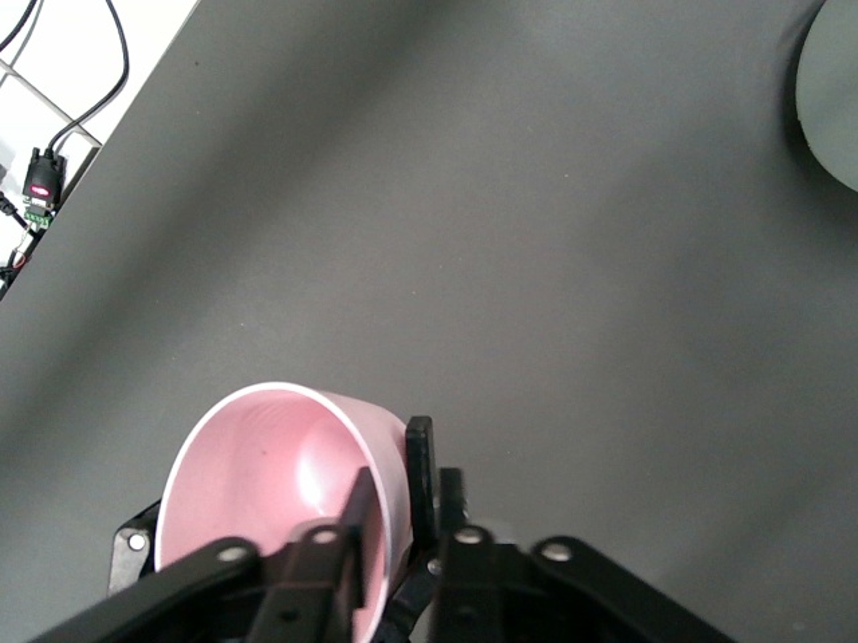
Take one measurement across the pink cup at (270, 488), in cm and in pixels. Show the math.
True size ≈ 7.9 cm
Edges: (178, 455), (411, 539)
Size in pixels = √((411 - 178)² + (539 - 455)²) = 248 px
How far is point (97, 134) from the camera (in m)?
0.579
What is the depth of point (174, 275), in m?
0.603
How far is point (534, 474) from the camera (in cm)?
62.9
